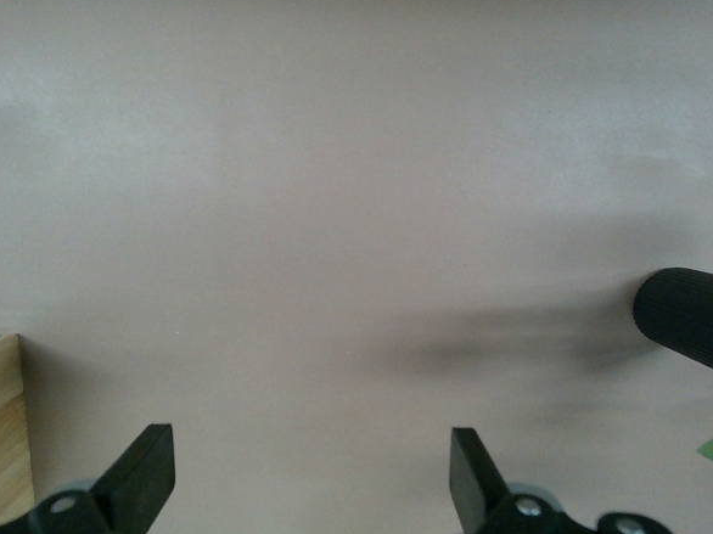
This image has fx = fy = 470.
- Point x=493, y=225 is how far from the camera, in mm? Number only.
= 560
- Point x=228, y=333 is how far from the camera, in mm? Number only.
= 570
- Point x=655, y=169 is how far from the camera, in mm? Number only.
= 556
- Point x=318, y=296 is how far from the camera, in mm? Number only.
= 567
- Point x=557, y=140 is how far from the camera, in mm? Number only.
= 547
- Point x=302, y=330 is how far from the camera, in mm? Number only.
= 573
